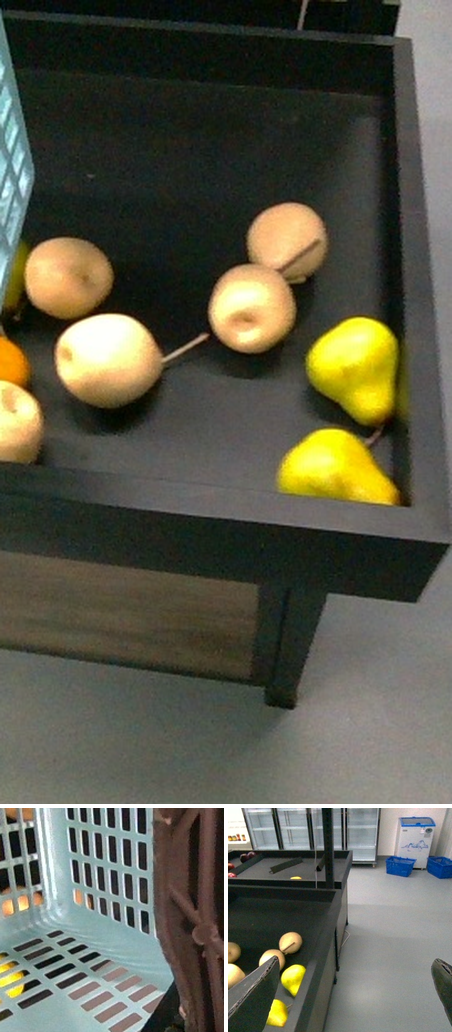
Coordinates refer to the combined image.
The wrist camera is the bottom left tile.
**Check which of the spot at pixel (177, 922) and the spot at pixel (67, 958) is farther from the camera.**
spot at pixel (67, 958)

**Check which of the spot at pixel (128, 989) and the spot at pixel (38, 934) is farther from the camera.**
spot at pixel (38, 934)

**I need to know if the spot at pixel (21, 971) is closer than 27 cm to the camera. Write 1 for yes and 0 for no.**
0

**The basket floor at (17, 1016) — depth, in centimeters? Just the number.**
32.4

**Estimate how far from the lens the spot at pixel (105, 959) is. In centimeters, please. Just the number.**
37.2

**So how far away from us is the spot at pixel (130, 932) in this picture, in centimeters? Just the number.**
36.8

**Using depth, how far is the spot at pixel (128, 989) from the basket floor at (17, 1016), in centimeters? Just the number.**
7.8

